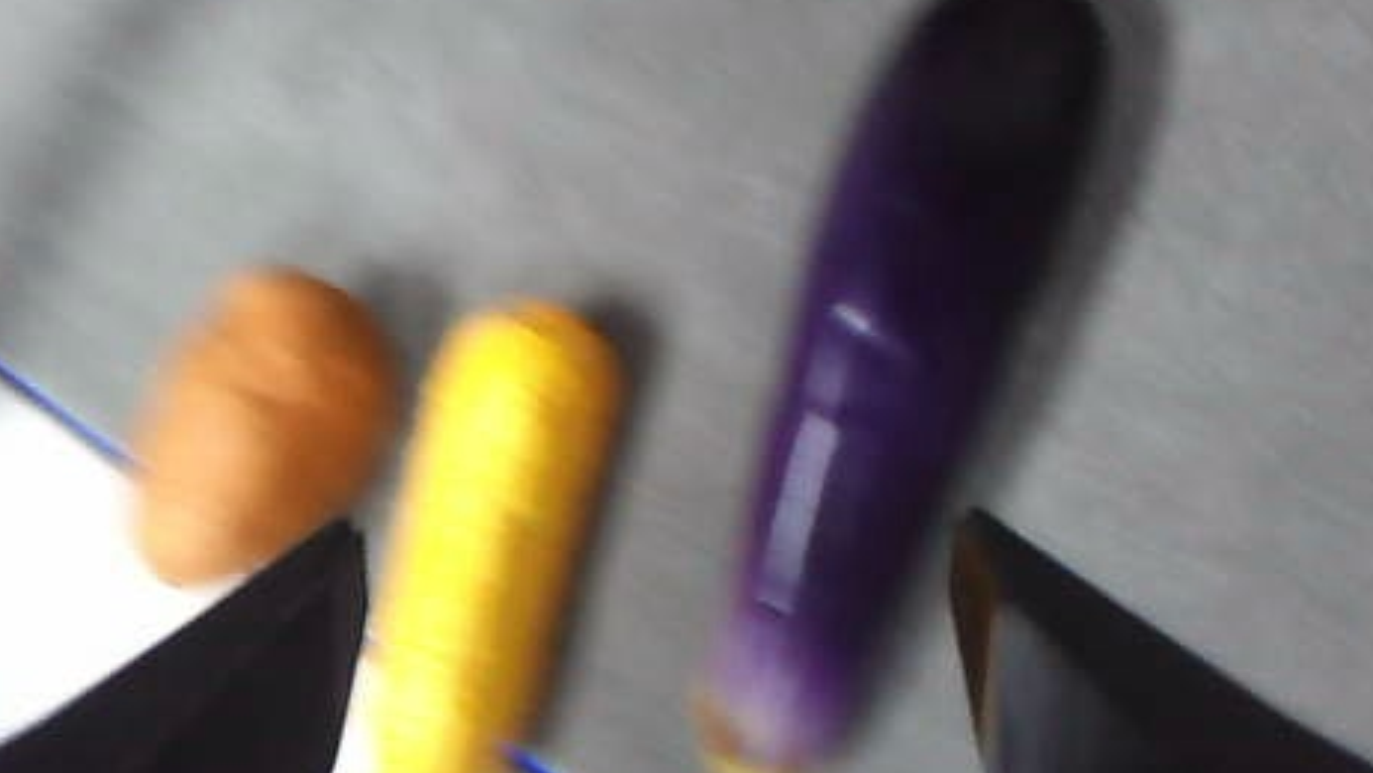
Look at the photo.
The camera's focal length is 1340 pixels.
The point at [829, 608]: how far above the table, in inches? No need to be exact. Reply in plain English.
Its height is 1 inch.
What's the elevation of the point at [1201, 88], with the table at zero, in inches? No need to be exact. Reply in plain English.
Its height is 0 inches.
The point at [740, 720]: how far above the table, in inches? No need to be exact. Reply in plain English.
It's 1 inch up.
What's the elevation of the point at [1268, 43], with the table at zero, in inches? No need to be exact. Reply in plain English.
It's 0 inches up.
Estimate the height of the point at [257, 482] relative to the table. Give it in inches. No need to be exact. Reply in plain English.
It's 2 inches up.
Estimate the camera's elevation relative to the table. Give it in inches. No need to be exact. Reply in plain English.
The camera is at 12 inches.
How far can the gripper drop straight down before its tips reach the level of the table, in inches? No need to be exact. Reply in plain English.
The tips are 7 inches up.
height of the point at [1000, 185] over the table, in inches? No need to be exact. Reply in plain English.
Its height is 1 inch.
